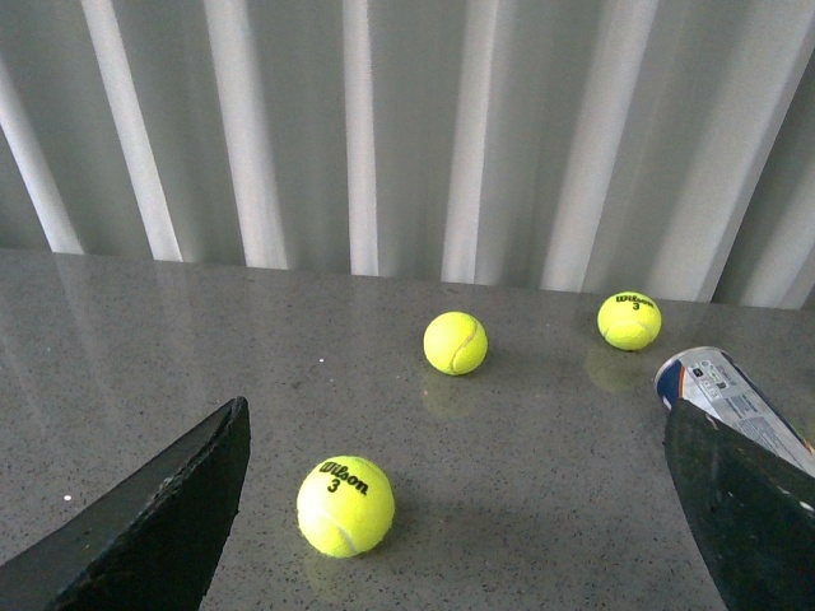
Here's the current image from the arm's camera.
what is distance of the ball to the camera
about 330mm

To pick up the ball, how wide is it across?
about 67mm

